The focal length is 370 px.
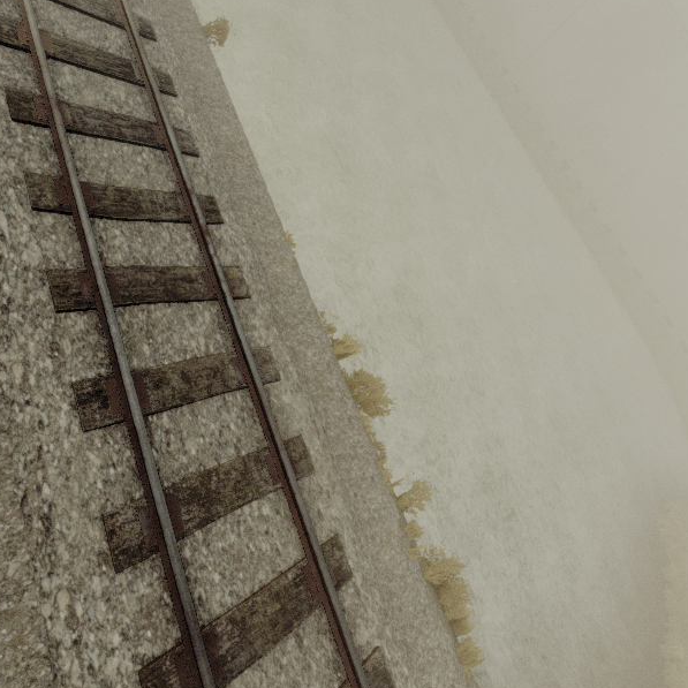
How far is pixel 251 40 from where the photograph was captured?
11.5 m

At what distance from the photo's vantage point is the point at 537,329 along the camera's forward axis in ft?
49.8

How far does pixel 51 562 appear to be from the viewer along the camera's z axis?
338cm

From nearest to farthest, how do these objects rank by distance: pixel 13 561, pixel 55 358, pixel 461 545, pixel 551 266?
pixel 13 561 < pixel 55 358 < pixel 461 545 < pixel 551 266

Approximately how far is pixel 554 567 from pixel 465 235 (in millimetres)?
11432

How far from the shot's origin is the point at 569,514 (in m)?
10.6

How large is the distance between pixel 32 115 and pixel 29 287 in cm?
261

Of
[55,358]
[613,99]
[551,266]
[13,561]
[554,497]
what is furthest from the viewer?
[613,99]

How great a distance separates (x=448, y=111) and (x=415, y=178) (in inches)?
386

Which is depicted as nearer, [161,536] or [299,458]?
[161,536]

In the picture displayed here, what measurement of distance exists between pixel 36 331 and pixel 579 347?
19288 mm

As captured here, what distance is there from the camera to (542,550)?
30.2ft

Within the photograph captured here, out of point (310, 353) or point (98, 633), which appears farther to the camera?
point (310, 353)

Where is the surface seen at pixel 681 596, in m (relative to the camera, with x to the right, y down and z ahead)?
(10.36, 7.74, 11.81)

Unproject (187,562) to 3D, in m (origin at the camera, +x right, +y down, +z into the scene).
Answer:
(-1.67, 2.32, 3.95)

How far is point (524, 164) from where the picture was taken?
26.9 m

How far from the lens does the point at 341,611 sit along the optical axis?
4.51 meters

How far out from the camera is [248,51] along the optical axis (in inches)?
439

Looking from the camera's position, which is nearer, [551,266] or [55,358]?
[55,358]

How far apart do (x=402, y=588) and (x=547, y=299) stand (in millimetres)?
15856

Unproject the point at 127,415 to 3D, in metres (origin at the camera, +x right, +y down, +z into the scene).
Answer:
(-2.41, 0.79, 4.06)

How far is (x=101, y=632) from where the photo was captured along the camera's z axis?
3357 mm

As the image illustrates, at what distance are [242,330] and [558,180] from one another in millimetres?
31564
